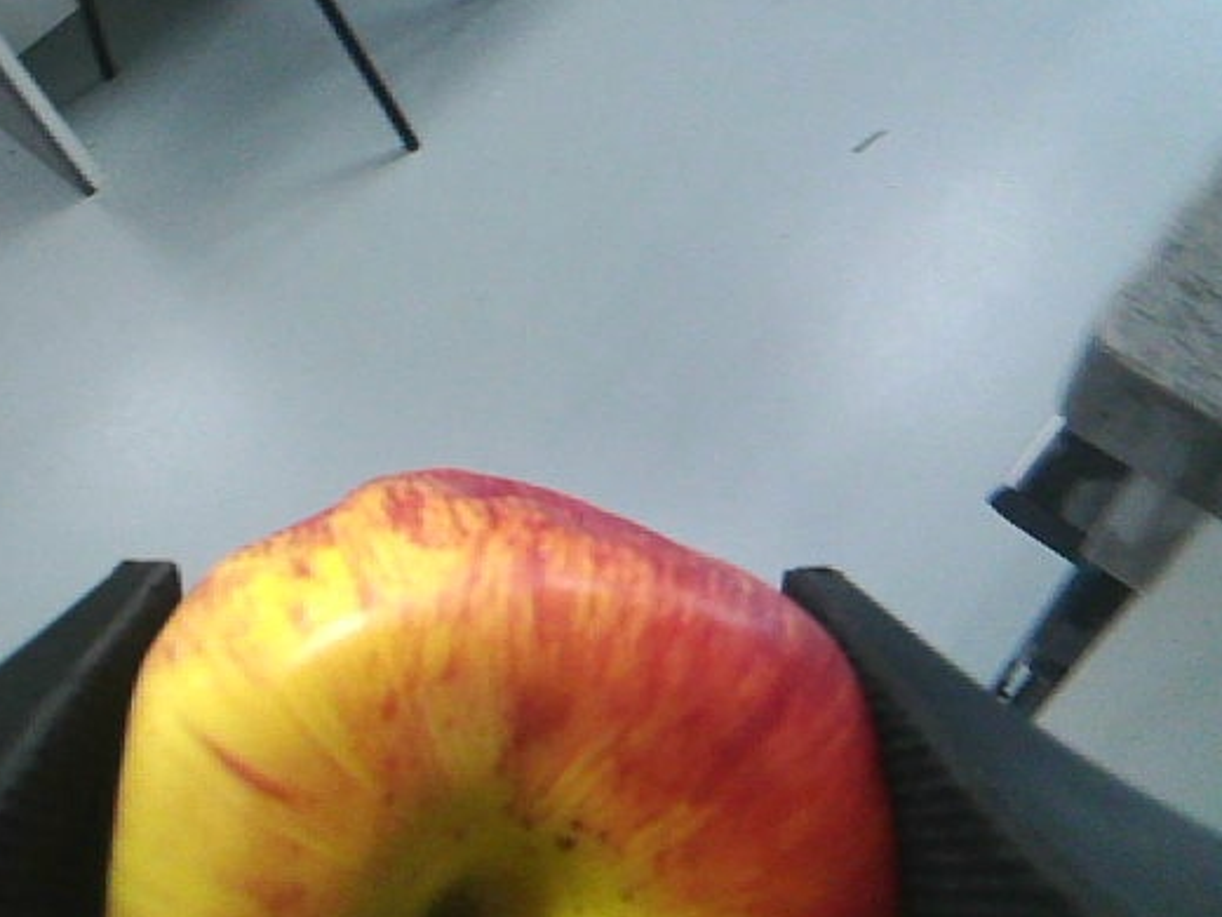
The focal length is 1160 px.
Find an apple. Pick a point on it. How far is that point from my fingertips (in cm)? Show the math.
Where the fingertips would meet: pixel (489, 644), depth: about 12.0 cm
Apple: pixel (466, 718), depth: about 8.5 cm
Ahead = object depth - fingertip depth = 8.5 - 12.0 = -3.5 cm
Right of the fingertips: about -0.2 cm
Down from the fingertips: about -0.3 cm
Total distance = sqrt(ahead^2 + right^2 + down^2) = sqrt((-3.5)^2 + (-0.2)^2 + (-0.3)^2) = 3.5 cm
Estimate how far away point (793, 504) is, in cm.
116.1
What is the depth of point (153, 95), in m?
1.654
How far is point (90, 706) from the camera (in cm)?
9.1
